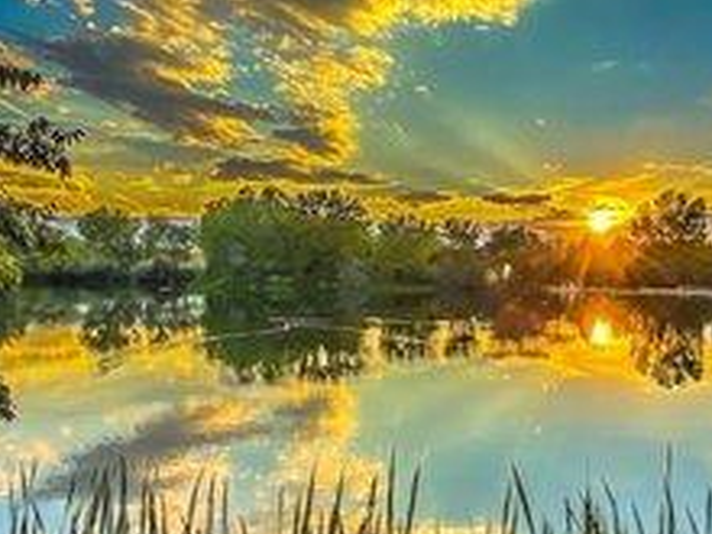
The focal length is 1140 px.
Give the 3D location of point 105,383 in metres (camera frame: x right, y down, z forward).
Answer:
(-6.93, 3.34, 33.85)

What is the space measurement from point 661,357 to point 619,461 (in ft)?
79.9

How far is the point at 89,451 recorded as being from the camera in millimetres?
22421

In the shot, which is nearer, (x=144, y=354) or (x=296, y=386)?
(x=296, y=386)

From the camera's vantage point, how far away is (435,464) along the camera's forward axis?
20.3 m

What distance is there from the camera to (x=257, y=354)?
43.3 meters

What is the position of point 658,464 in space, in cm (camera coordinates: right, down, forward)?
(536, 351, 1952)

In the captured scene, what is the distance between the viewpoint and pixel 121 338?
176 feet

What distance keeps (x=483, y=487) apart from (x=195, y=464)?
542 cm

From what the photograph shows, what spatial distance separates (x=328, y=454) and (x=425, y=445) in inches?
85.4

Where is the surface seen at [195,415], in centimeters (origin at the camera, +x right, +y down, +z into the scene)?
(-354, 342, 2685)

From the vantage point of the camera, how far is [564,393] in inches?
1238

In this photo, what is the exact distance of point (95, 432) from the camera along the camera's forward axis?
2471 cm

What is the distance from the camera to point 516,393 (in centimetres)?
3129

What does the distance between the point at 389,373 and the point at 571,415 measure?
9903mm

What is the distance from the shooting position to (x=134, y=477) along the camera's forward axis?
1931cm

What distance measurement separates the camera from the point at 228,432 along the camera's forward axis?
2418 centimetres

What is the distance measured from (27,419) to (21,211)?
826 inches

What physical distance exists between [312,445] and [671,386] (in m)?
14.5
